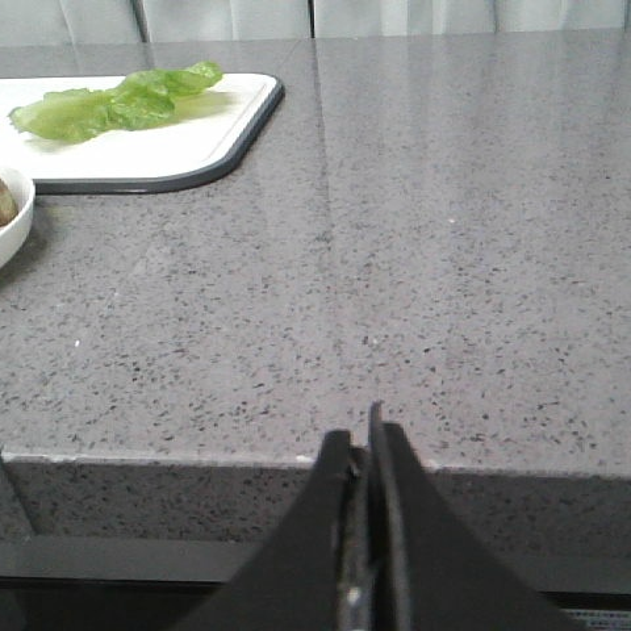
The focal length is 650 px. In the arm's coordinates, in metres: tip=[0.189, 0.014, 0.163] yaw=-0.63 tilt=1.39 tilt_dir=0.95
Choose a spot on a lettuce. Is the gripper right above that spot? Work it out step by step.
Lettuce: pixel (142, 101)
Where the gripper would land: below the image
Error right in the image ≈ -0.153 m
Error up in the image ≈ 0.382 m
Image right, in the arm's axes = (cos(yaw), sin(yaw)) = (cos(-0.63), sin(-0.63)) = (0.808, -0.589)
Image up, in the arm's axes = (-sin(yaw), cos(yaw)) = (0.589, 0.808)
Move = error right × image right + error up × image up = -0.153 × (0.808, -0.589) + 0.382 × (0.589, 0.808) = (0.101, 0.399) m
Goal = tip + move = (0.189, 0.014) + (0.101, 0.399) = (0.290, 0.413) m
Length of the move = √(0.101² + 0.399²) = 0.412 m
Lined up (within 0.02 m)? 0.412 ≥ 0.02, so no
